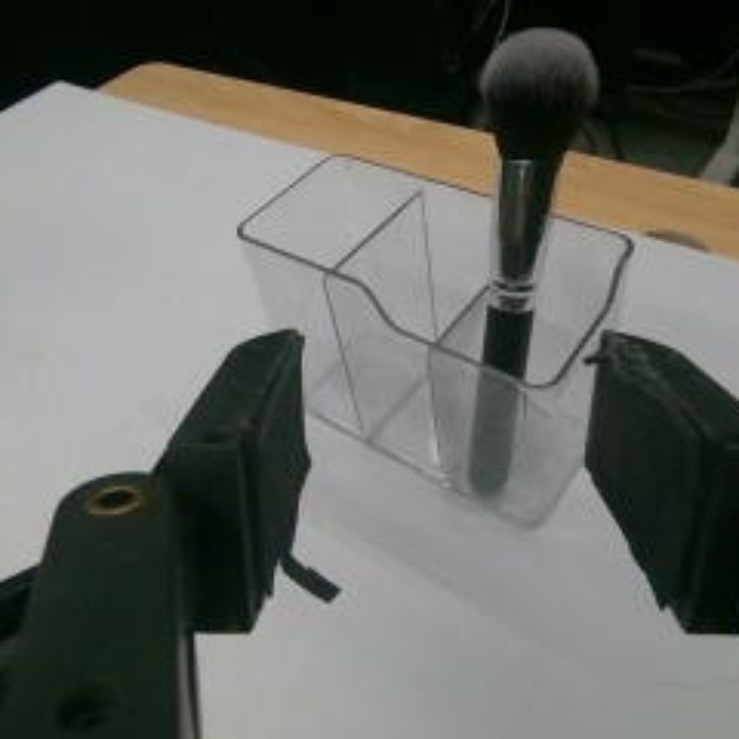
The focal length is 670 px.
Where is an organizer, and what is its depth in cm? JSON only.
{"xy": [380, 364], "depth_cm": 24.1}
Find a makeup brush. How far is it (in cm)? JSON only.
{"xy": [540, 84], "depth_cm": 19.2}
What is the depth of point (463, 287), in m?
0.280
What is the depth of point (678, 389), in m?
0.084
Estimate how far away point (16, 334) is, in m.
0.375
